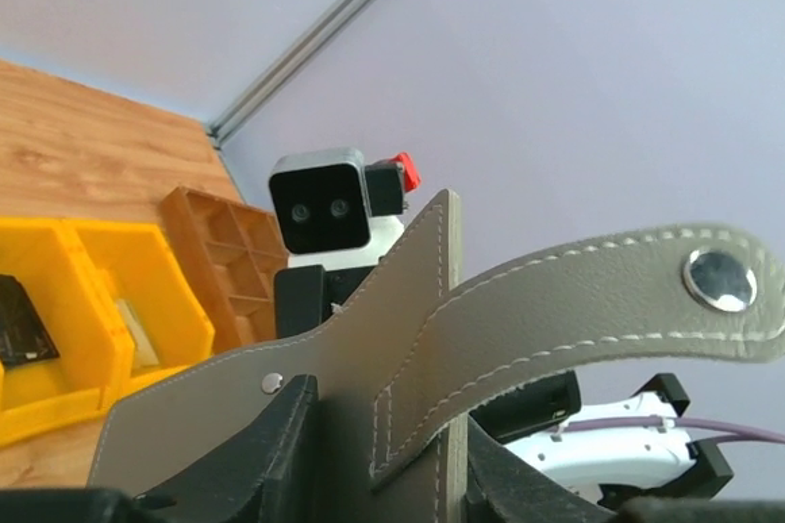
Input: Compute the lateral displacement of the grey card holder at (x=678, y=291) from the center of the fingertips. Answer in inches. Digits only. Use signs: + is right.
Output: 1.6
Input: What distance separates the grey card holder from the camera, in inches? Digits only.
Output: 3.0
